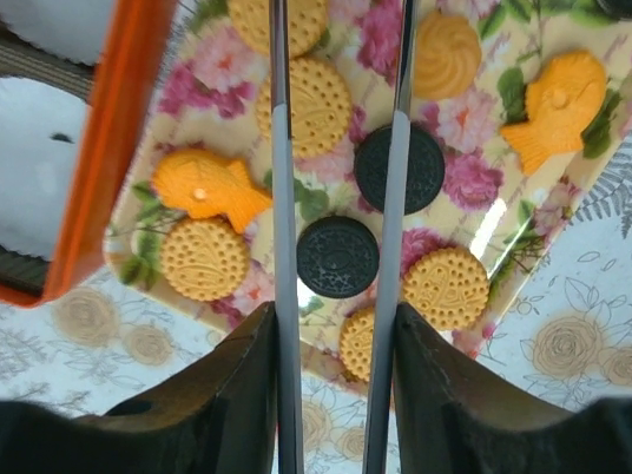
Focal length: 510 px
Prompt: Quick one: depth of the spot at pixel (537,199), in centimetres? A rough figure will do. Use a full sentence.
Response: The range from the camera to the spot at pixel (537,199) is 27 cm.

Prompt: farther from camera: the spot at pixel (328,136) than the spot at pixel (37,363)?
Response: No

Prompt: Compute the depth of the spot at pixel (155,89) in camera coordinates. (Unit: centimetres) A rough figure will do. Use a full sentence.
Response: The range from the camera to the spot at pixel (155,89) is 27 cm.

